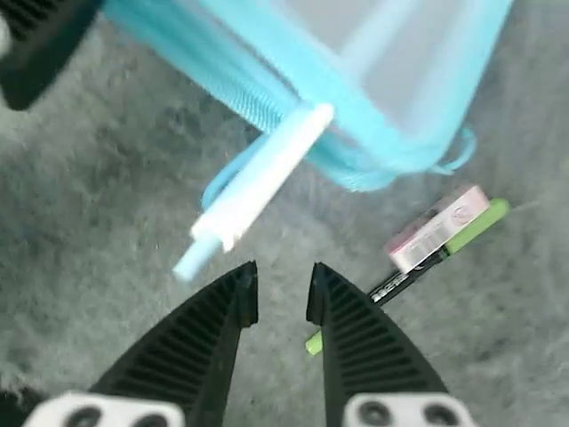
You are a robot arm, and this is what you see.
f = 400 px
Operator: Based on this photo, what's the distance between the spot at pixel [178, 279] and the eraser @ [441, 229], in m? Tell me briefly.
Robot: roughly 0.151m
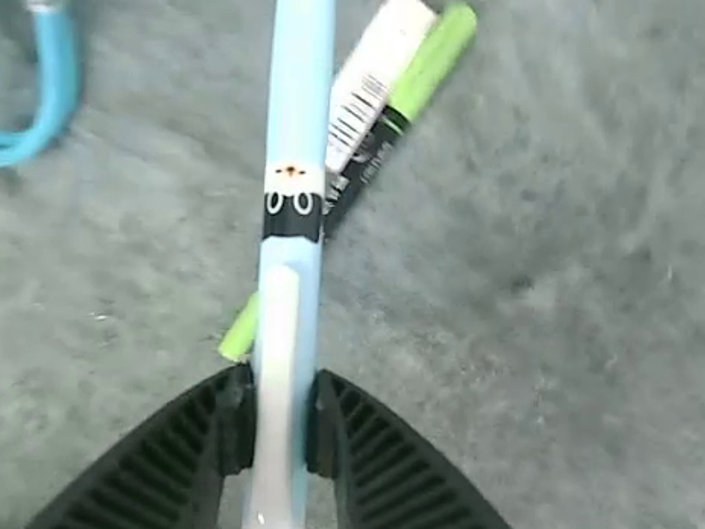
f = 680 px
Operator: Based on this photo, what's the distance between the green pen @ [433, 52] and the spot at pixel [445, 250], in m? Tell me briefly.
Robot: roughly 0.066m
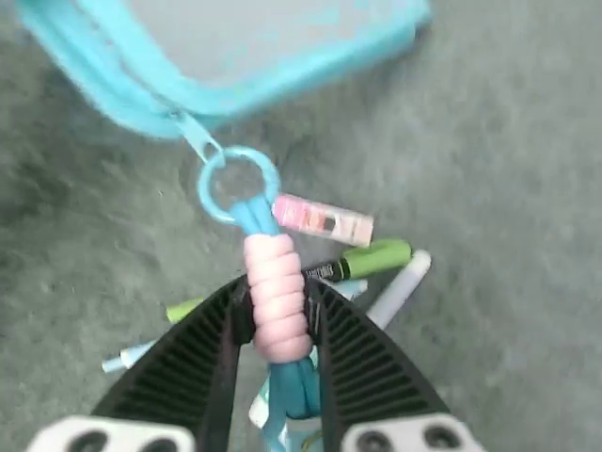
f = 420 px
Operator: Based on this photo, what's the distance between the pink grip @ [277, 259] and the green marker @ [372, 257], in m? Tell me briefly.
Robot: roughly 0.121m
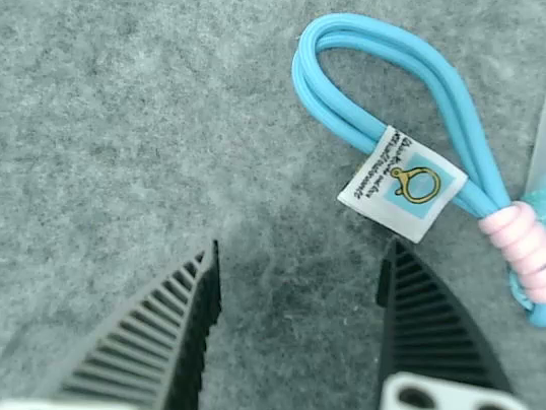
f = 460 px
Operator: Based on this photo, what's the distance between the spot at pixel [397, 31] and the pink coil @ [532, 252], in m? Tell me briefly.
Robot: roughly 0.078m
